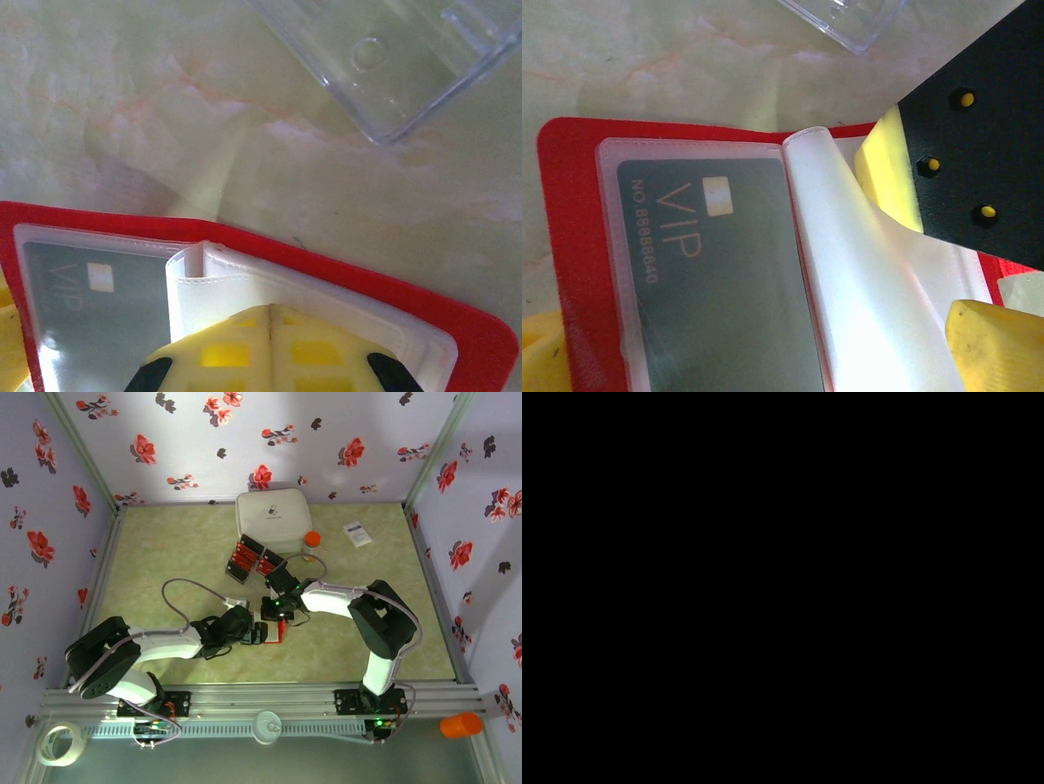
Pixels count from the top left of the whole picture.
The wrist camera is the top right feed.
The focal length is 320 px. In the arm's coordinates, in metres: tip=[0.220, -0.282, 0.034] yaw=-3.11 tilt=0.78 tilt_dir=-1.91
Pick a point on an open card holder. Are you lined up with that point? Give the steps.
Open card holder: pixel (567, 245)
Spot straight below the gripper: (777, 293)
Offset right in the image ~ -0.058 m
Offset up in the image ~ 0.013 m
Image right, in the arm's axes = (cos(yaw), sin(yaw)) = (cos(-3.11), sin(-3.11)) = (-1.000, -0.032)
Image up, in the arm's axes = (-sin(yaw), cos(yaw)) = (0.032, -1.000)
Move = offset right * image right + offset up * image up = -0.058 * (-1.000, -0.032) + 0.013 * (0.032, -1.000) = (0.058, -0.011) m
New position = tip + move = (0.220, -0.282) + (0.058, -0.011) = (0.278, -0.293) m
Distance to move = sqrt(0.058**2 + (-0.011)**2) = 0.059 m
Lined up (within 0.02 m)? 0.059 >= 0.02, so no
